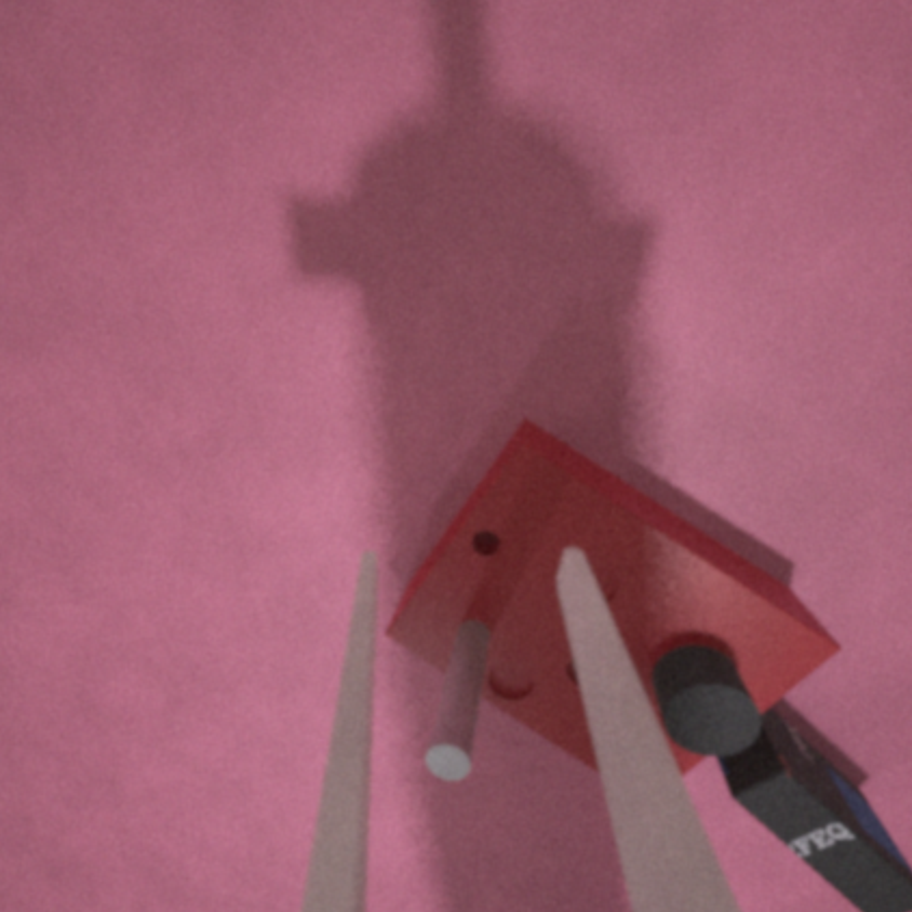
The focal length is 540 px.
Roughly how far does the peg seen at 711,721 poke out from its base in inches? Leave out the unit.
1

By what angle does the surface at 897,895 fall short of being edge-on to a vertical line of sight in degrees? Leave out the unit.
90

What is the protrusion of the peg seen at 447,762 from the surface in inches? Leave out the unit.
3

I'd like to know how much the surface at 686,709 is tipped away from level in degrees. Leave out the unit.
0

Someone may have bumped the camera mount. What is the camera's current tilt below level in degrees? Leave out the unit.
72

